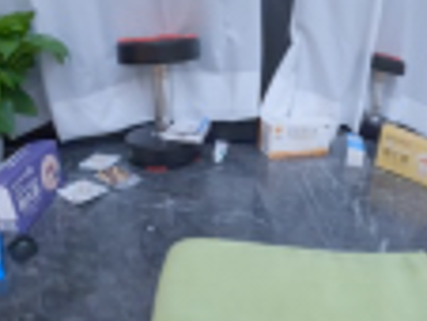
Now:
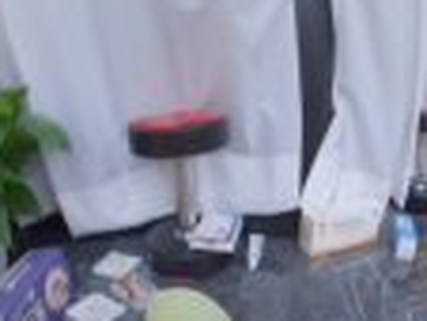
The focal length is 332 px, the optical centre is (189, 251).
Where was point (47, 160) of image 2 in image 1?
[44, 74]
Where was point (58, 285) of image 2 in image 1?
[51, 169]
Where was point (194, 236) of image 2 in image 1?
[168, 132]
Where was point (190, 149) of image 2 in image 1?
[168, 59]
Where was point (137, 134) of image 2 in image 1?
[125, 47]
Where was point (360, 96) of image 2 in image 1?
[315, 30]
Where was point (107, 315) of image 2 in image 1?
[93, 193]
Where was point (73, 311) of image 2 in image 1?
[63, 191]
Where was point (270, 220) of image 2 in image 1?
[233, 126]
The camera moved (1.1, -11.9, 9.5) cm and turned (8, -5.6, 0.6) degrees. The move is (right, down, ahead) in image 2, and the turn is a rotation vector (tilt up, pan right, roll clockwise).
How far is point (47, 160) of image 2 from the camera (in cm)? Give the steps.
In image 1: (44, 74)
Lens distortion: too large to triangulate
Depth ~ 53.2 cm
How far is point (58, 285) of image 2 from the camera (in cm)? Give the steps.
In image 1: (51, 169)
Lens distortion: too large to triangulate
Depth ~ 49.5 cm
